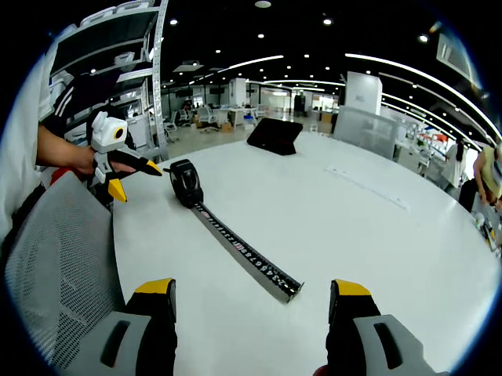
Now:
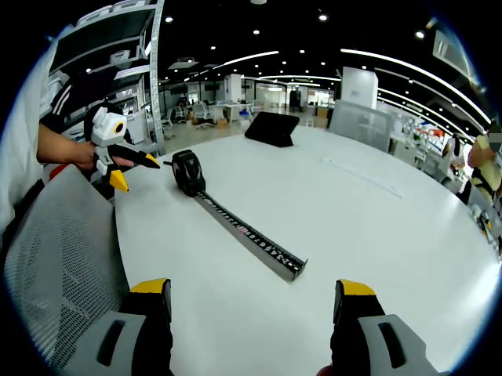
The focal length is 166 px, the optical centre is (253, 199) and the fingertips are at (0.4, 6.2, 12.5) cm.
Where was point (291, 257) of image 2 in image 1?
[287, 278]
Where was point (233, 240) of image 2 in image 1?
[229, 257]
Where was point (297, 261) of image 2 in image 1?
[294, 282]
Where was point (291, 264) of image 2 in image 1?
[287, 286]
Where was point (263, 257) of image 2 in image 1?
[259, 277]
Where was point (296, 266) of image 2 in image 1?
[292, 288]
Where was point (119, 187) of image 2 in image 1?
[117, 197]
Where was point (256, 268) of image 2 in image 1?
[252, 287]
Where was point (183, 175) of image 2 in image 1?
[181, 186]
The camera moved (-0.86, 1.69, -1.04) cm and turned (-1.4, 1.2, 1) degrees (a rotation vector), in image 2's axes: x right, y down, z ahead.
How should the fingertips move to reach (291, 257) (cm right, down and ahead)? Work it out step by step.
Same point in image 1: (287, 278)
Lens distortion: too large to triangulate
Depth ≈ 19.0 cm
Right of the camera ≈ 4.6 cm
Down from the camera ≈ 7.0 cm
Offset = (right, down, depth) - fingertips = (4.6, 7.0, 19.0) - (0.4, 6.2, 12.5) = (4.2, 0.8, 6.5) cm
Between the fingers? no
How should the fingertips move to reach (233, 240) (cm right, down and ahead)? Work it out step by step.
Same point in image 1: (229, 257)
Lens distortion: too large to triangulate
Depth ≈ 23.2 cm
Right of the camera ≈ -2.8 cm
Down from the camera ≈ 5.9 cm
Offset = (right, down, depth) - fingertips = (-2.8, 5.9, 23.2) - (0.4, 6.2, 12.5) = (-3.2, -0.3, 10.7) cm
Between the fingers? no
